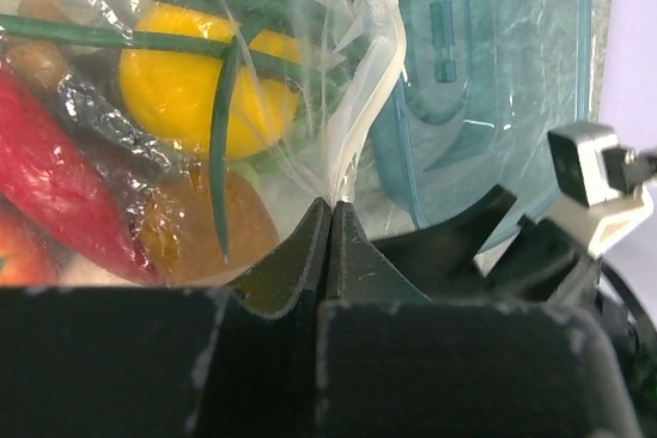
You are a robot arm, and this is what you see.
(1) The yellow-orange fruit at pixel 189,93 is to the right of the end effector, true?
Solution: No
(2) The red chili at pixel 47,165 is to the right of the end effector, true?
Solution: No
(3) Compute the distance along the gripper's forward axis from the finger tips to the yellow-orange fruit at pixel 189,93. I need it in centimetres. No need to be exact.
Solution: 10 cm
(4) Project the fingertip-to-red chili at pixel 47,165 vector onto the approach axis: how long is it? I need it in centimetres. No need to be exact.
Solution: 5 cm
